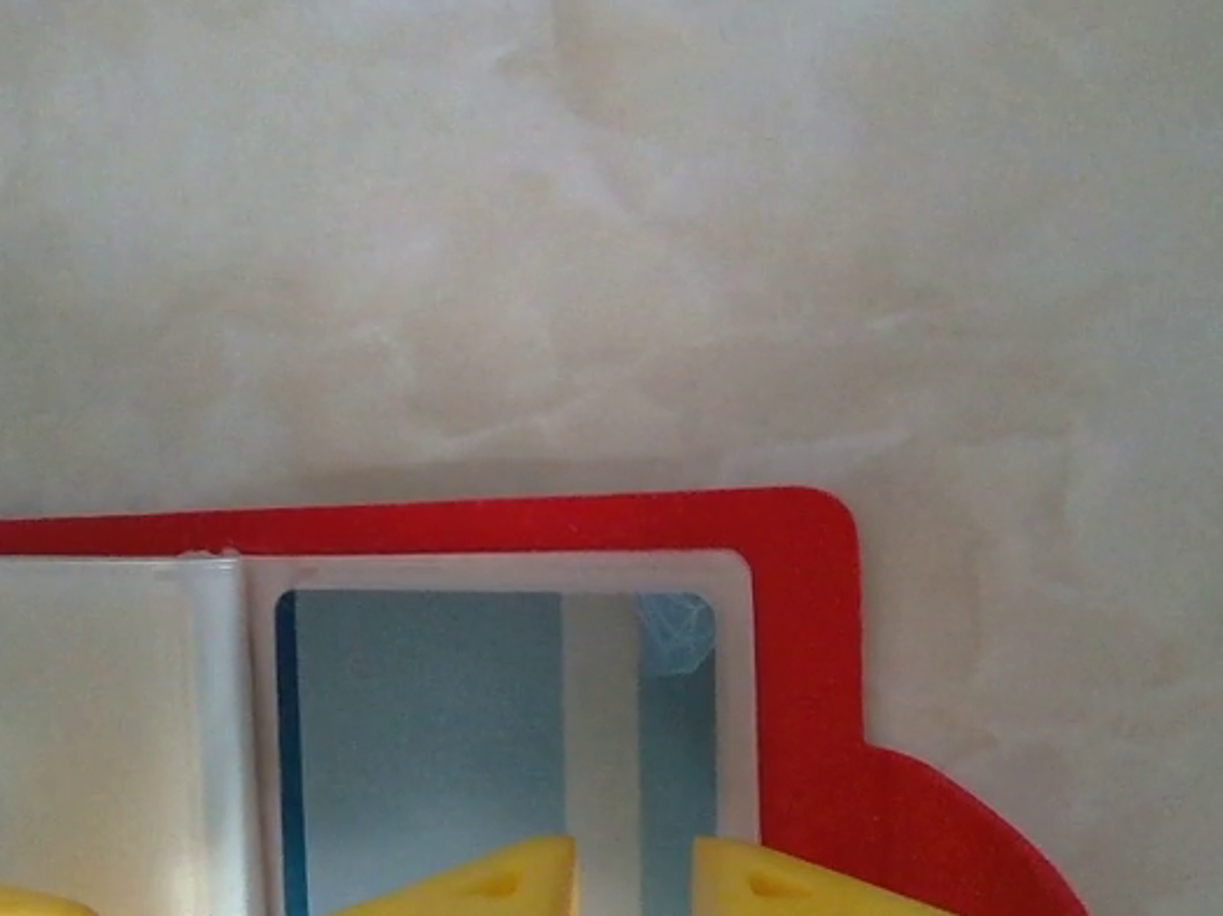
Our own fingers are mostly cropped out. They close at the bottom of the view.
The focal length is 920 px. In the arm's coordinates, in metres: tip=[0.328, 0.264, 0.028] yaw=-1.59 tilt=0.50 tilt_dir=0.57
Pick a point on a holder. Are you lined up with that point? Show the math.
Holder: pixel (818, 644)
Where the gripper would land: (663, 846)
Gap right in the image ≈ 0.017 m
Gap up in the image ≈ 0.023 m
Image right, in the arm's axes = (cos(yaw), sin(yaw)) = (cos(-1.59), sin(-1.59)) = (-0.019, -1.000)
Image up, in the arm's axes = (-sin(yaw), cos(yaw)) = (1.000, -0.019)
Move = gap right × image right + gap up × image up = 0.017 × (-0.019, -1.000) + 0.023 × (1.000, -0.019) = (0.023, -0.017) m
Goal = tip + move = (0.328, 0.264) + (0.023, -0.017) = (0.351, 0.247) m
Distance to move = √(0.023² + (-0.017)²) = 0.029 m
Lined up (within 0.02 m)? 0.029 ≥ 0.02, so no
